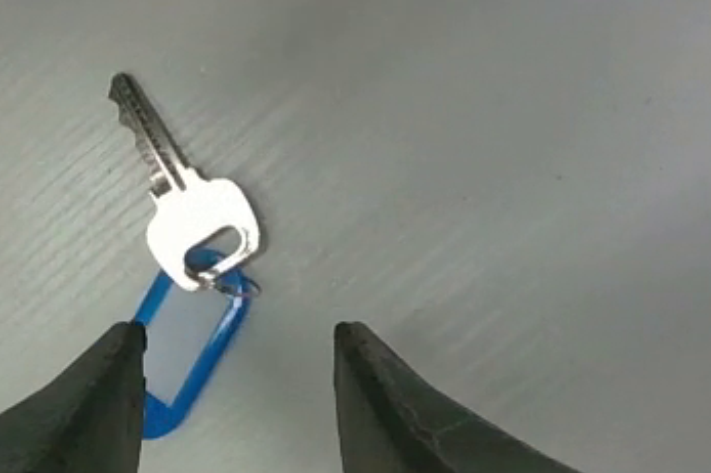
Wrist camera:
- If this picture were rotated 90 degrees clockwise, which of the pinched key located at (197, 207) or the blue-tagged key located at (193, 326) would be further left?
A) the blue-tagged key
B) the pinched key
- A) the blue-tagged key
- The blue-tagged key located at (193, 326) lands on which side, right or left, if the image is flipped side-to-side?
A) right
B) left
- A) right
